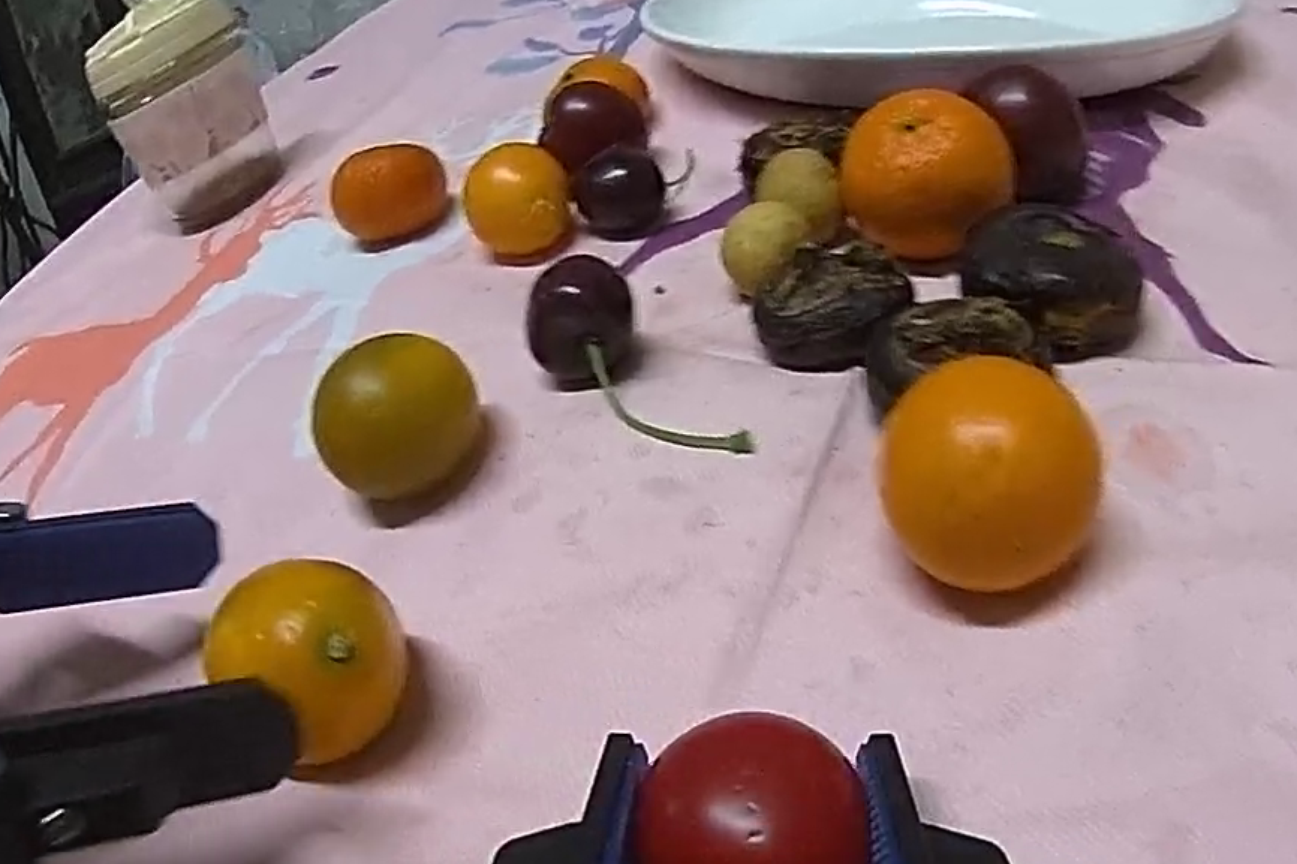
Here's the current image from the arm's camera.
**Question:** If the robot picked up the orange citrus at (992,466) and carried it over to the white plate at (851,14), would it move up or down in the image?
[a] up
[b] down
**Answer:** [a]

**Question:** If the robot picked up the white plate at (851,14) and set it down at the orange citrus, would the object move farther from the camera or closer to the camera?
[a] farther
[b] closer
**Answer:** [b]

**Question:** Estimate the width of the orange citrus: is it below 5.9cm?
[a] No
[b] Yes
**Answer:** [b]

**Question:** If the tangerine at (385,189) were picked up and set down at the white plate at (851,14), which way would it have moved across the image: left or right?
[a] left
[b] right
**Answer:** [b]

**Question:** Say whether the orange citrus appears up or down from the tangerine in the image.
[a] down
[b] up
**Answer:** [a]

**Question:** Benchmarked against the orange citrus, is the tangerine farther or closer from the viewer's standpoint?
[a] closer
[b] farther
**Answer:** [b]

